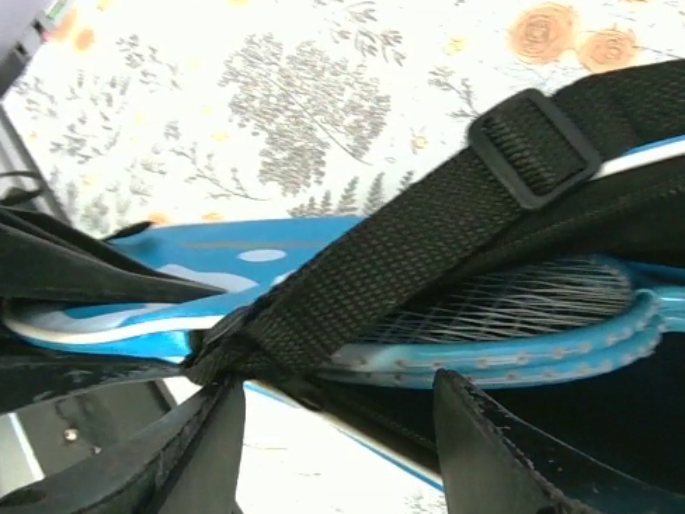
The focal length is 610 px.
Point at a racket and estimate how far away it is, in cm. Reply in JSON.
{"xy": [539, 323], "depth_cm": 15.1}
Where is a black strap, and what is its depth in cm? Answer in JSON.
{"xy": [539, 139], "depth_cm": 12.2}
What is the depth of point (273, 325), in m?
0.13
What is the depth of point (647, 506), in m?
0.07
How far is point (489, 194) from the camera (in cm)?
12.2
